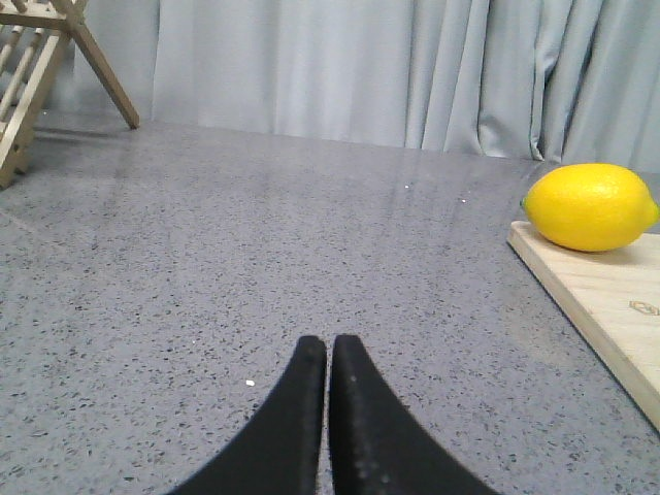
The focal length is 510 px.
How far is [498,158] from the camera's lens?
2.445 feet

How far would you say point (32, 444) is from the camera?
20.1 cm

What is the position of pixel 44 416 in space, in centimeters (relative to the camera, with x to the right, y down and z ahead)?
(-12.0, 7.9, 21.5)

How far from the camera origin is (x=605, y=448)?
0.23 meters

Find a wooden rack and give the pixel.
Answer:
[41, 72]

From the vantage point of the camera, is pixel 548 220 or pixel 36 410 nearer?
pixel 36 410

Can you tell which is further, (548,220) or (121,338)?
(548,220)

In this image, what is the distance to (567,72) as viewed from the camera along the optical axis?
0.70 meters

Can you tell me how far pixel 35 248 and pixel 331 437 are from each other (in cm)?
32.7

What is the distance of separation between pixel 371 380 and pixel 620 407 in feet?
0.73

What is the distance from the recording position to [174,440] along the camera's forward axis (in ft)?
0.69

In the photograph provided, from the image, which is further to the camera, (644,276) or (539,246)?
(539,246)

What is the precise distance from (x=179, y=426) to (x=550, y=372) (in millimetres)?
192

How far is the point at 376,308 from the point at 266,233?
13.4 cm

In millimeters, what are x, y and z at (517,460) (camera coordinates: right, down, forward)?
(79, 99, 218)

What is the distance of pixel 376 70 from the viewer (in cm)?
72.2

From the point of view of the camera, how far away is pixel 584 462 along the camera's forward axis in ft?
0.72

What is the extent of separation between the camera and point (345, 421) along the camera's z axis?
0.08 m
